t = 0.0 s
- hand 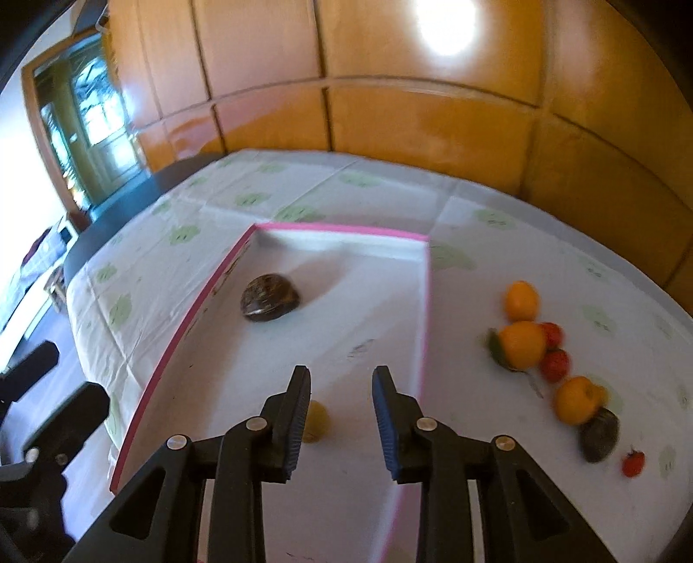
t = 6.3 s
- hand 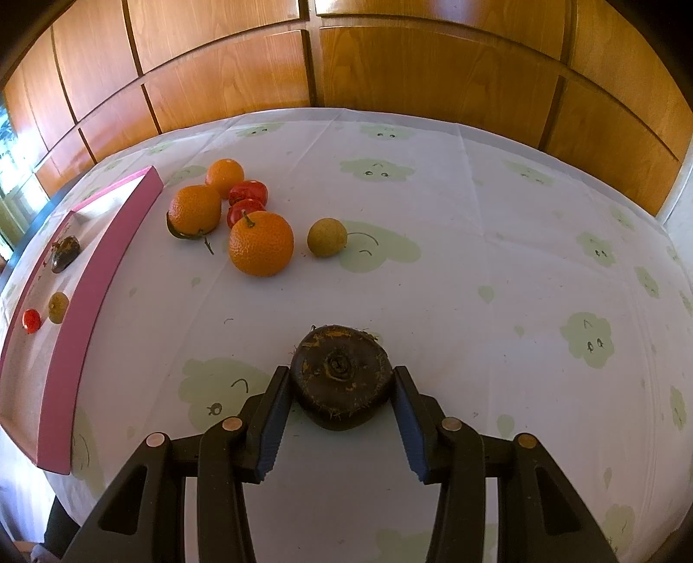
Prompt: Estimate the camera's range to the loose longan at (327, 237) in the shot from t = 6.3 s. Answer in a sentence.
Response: Relative to the camera, the loose longan at (327, 237) in the shot from t = 6.3 s sits at a depth of 154 mm.

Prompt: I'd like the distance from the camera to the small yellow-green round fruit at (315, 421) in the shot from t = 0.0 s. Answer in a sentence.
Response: Along the camera's viewing axis, the small yellow-green round fruit at (315, 421) in the shot from t = 0.0 s is 157 mm out.

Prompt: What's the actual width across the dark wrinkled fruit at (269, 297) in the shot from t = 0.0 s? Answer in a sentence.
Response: A grasp on the dark wrinkled fruit at (269, 297) in the shot from t = 0.0 s requires a jaw opening of about 50 mm.

